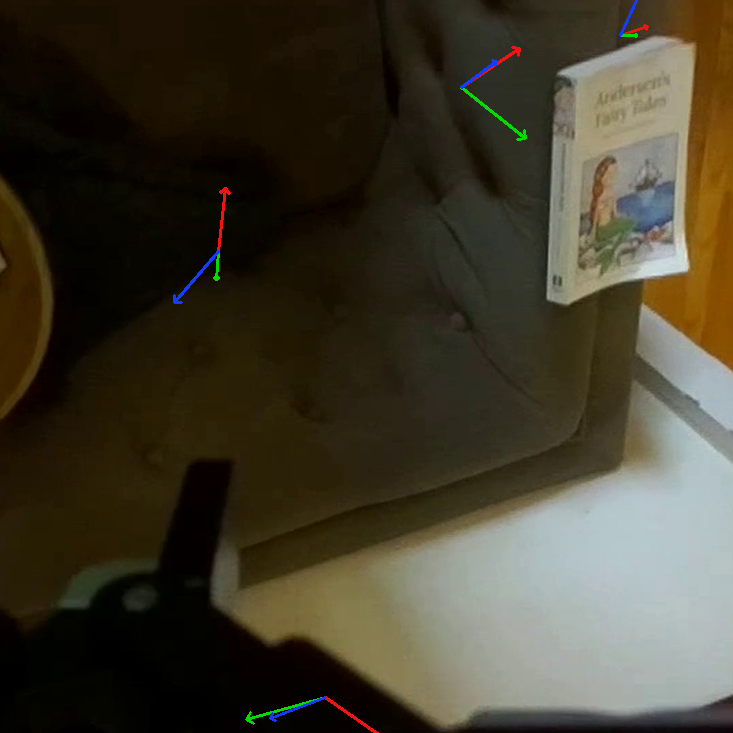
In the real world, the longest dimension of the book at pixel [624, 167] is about 209 mm.
